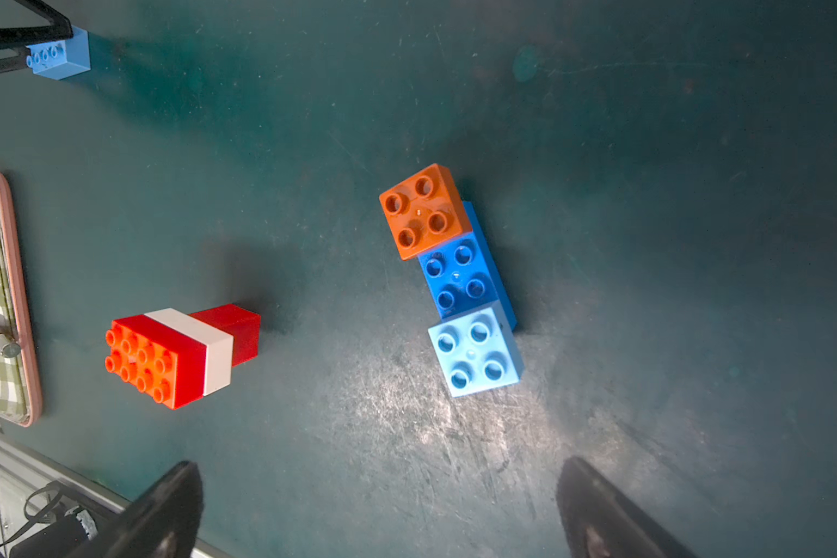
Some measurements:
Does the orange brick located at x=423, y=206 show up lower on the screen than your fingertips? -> no
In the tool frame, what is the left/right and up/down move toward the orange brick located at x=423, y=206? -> right 1.0 inches, up 1.6 inches
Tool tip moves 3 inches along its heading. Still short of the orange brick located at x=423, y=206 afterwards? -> yes
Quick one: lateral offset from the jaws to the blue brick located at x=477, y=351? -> right 1.9 inches
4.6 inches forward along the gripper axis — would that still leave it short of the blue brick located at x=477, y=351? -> no
